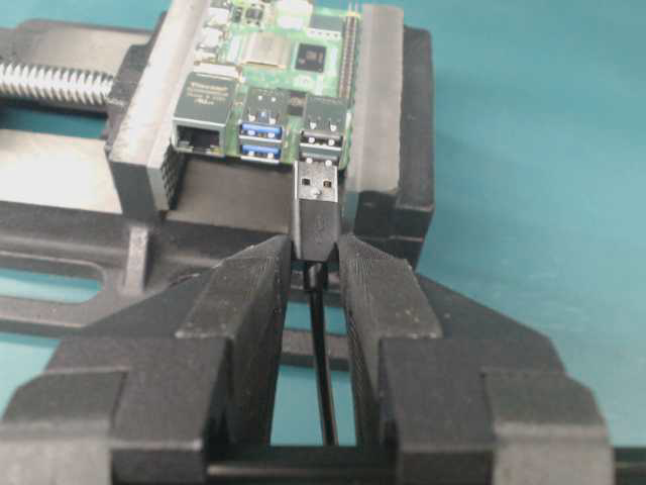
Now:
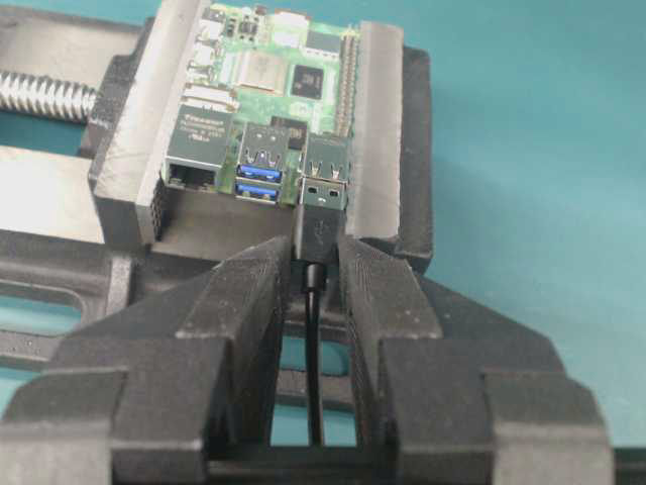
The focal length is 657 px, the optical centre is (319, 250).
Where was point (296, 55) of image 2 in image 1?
[300, 35]
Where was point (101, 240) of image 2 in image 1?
[118, 210]
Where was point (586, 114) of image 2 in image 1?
[598, 94]
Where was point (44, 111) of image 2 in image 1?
[68, 98]
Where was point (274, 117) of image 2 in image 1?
[277, 88]
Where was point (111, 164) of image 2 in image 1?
[125, 133]
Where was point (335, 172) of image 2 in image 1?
[332, 126]
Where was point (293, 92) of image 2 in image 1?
[296, 67]
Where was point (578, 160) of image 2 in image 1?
[590, 136]
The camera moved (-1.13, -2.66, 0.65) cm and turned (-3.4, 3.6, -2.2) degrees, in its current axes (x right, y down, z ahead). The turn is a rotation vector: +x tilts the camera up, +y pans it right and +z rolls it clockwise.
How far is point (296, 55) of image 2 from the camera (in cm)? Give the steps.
Match in image 1: (300, 35)
Lens distortion: small
With the camera's turn undone = (300, 35) rotated by (3.4, -3.6, 2.2) degrees = (267, -11)
Disparity in y = -11 - 55 = -66 px
Pixels from centre = -11 - 250 = -261 px
Depth = (focal length * move down - pixels from centre * move ahead) / disparity = (657 * (-2.66) - (-261) * 0.65) / (-66) = (-1747.62 - (-169.65)) / (-66) = -1577.97 / (-66) = 23.9 cm
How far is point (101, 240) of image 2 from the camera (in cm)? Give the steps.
Match in image 1: (118, 210)
Lens distortion: small
With the camera's turn undone = (118, 210) rotated by (3.4, -3.6, 2.2) degrees = (73, 161)
Disparity in y = 161 - 240 = -79 px
Pixels from centre = 161 - 250 = -89 px
Depth = (focal length * move down - pixels from centre * move ahead) / disparity = (657 * (-2.66) - (-89) * 0.65) / (-79) = (-1747.62 - (-57.85)) / (-79) = -1689.77 / (-79) = 21.4 cm
